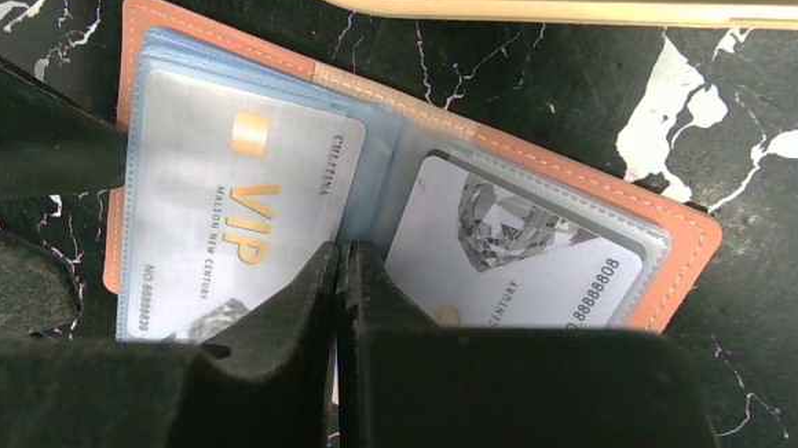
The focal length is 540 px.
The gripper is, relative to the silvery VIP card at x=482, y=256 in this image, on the left.
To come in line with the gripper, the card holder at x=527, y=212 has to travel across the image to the left.
